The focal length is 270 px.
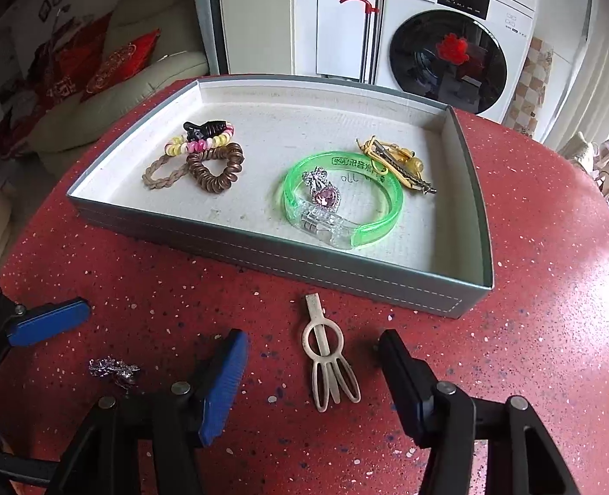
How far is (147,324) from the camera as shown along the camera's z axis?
5.06 inches

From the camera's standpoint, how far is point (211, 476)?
0.274 ft

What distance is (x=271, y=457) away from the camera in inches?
3.58

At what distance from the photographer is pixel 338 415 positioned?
0.336 feet

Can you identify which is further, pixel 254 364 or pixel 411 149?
pixel 411 149

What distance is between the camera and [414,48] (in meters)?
0.78

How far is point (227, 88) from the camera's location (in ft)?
0.88

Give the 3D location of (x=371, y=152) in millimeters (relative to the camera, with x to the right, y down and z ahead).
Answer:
(46, -66, 174)

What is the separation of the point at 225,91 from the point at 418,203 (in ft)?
0.83

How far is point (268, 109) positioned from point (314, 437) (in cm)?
28.7

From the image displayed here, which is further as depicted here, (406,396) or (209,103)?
(209,103)

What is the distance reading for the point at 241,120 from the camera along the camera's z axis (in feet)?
0.81

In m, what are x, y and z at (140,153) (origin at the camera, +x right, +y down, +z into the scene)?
(-0.164, -0.097, 0.221)

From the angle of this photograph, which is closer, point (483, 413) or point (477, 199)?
point (483, 413)

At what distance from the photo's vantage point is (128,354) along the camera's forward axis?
118 millimetres

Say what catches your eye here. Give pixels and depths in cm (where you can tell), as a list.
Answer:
- green bangle (341, 198)
- beige hair clip (329, 359): 11.3 cm
- grey tray (250, 250): 12.8 cm

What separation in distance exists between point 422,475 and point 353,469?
0.04 m

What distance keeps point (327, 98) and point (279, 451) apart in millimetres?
297
